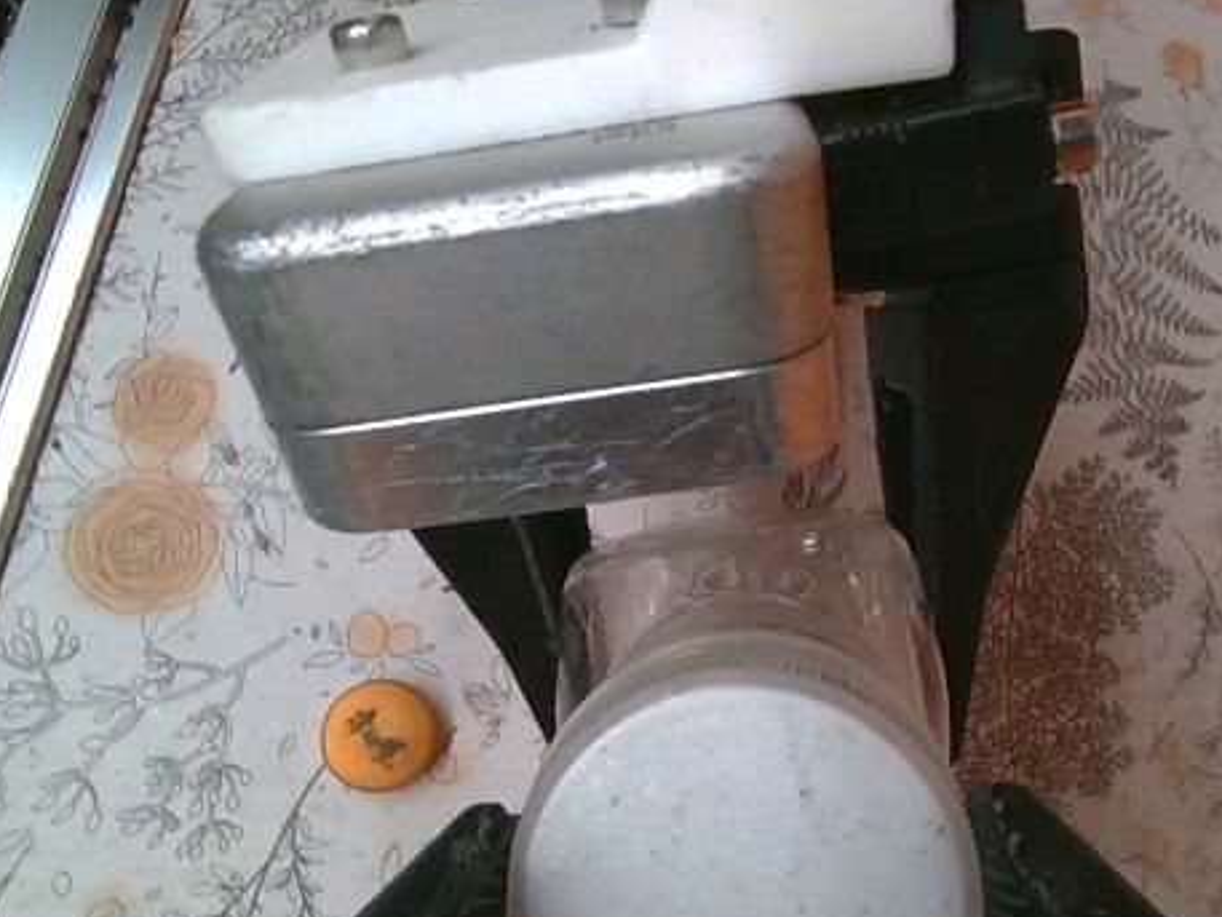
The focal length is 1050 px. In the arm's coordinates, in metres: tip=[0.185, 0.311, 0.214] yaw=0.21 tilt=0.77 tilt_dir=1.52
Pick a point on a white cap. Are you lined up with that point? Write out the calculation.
White cap: pixel (742, 902)
Where the gripper would land, going straight down: (739, 844)
Error right in the picture: about -0.004 m
Error up in the picture: about -0.003 m
Picture right, in the arm's axes = (cos(yaw), sin(yaw)) = (cos(0.21), sin(0.21)) = (0.978, 0.208)
Picture up, in the arm's axes = (-sin(yaw), cos(yaw)) = (-0.208, 0.978)
Move = error right * picture right + error up * picture up = -0.004 * (0.978, 0.208) + (-0.003) * (-0.208, 0.978) = (-0.003, -0.004) m
Target = tip + move = (0.185, 0.311) + (-0.003, -0.004) = (0.182, 0.307) m
Length of the move = sqrt((-0.003)^2 + (-0.004)^2) = 0.005 m
Lined up (within 0.02 m)? 0.005 < 0.02, so yes
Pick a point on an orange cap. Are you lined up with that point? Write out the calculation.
Orange cap: pixel (383, 736)
Where the gripper would land, going straight down: (739, 844)
Error right in the picture: about -0.047 m
Error up in the picture: about 0.018 m
Picture right, in the arm's axes = (cos(yaw), sin(yaw)) = (cos(0.21), sin(0.21)) = (0.978, 0.208)
Picture up, in the arm's axes = (-sin(yaw), cos(yaw)) = (-0.208, 0.978)
Move = error right * picture right + error up * picture up = -0.047 * (0.978, 0.208) + 0.018 * (-0.208, 0.978) = (-0.050, 0.008) m
Target = tip + move = (0.185, 0.311) + (-0.050, 0.008) = (0.135, 0.319) m
Length of the move = sqrt((-0.050)^2 + 0.008^2) = 0.051 m
Lined up (within 0.02 m)? 0.051 >= 0.02, so no
